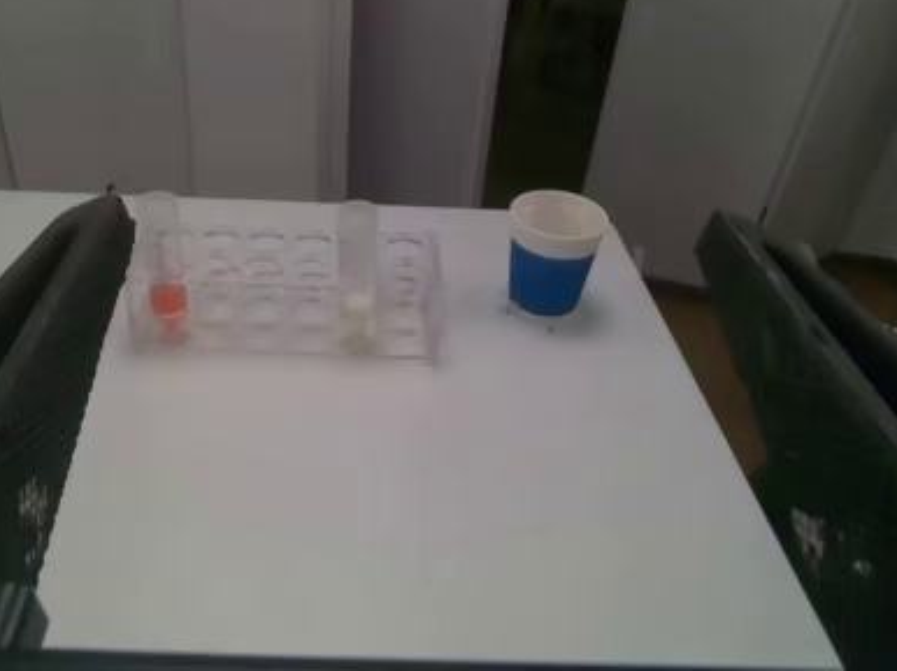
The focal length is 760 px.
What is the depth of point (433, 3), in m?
1.262
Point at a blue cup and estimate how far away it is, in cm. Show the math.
Location: (561, 221)
Edge pixels: (558, 191), (558, 316)
Size in the image = 316 - 191 = 125 px
True size ≈ 10.3 cm
Depth = focal length · true size / size in the image = 760 · 10.3 / 125 = 62.6 cm
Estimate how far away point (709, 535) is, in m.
0.456
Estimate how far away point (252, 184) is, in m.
1.417
